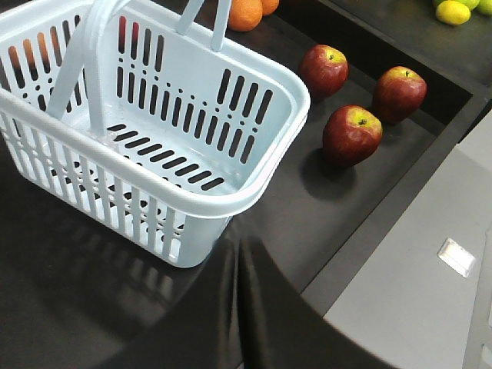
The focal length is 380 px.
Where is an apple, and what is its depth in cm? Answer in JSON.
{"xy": [352, 132], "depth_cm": 47.1}
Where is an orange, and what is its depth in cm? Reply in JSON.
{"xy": [243, 17], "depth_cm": 66.2}
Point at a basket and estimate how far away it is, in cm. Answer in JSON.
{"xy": [144, 118], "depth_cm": 47.9}
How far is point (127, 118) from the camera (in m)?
0.479
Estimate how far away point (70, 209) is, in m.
0.384
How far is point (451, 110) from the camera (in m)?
0.641
